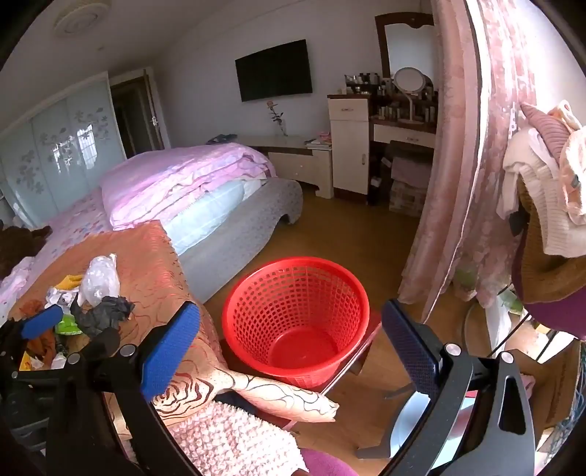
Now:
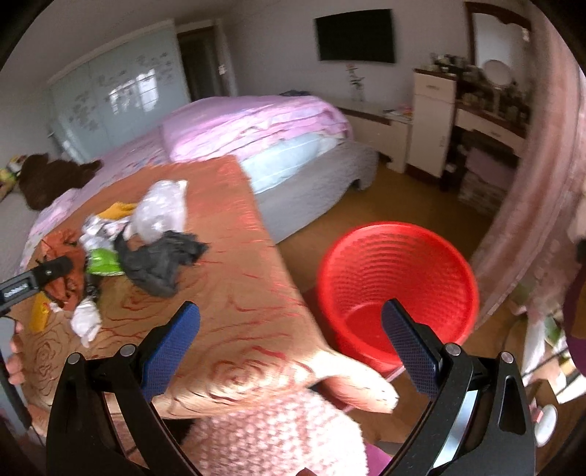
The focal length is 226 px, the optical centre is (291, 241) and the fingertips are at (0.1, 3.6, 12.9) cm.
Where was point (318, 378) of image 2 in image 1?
[217, 390]
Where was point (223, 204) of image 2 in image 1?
[146, 268]
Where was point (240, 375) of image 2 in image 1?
[163, 391]
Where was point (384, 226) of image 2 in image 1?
[280, 262]
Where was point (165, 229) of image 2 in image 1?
[103, 295]
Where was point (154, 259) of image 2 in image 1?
[98, 318]
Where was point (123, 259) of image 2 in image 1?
[78, 320]
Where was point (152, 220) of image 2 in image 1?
[93, 290]
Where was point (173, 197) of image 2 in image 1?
[107, 269]
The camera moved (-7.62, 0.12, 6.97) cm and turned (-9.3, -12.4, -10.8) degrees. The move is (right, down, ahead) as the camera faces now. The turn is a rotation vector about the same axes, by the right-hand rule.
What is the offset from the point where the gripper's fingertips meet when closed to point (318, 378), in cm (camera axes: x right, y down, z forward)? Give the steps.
Match in image 1: (217, 390)
Lens distortion: too large to triangulate
Estimated depth ≈ 15.1 cm
Right of the camera ≈ 2.1 cm
Down from the camera ≈ 10.6 cm
From the fingertips = (right, down, depth) - fingertips = (2.1, 10.6, 15.1) - (0.1, 3.6, 12.9) = (2.0, 7.0, 2.2) cm
Between the fingers? no
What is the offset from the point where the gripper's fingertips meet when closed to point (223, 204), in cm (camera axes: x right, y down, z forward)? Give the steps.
Match in image 1: (146, 268)
Lens distortion: too large to triangulate
Estimated depth ≈ 30.7 cm
Right of the camera ≈ -9.6 cm
Down from the camera ≈ -5.3 cm
From the fingertips = (right, down, depth) - fingertips = (-9.6, -5.3, 30.7) - (0.1, 3.6, 12.9) = (-9.7, -8.9, 17.8) cm
Between the fingers? no
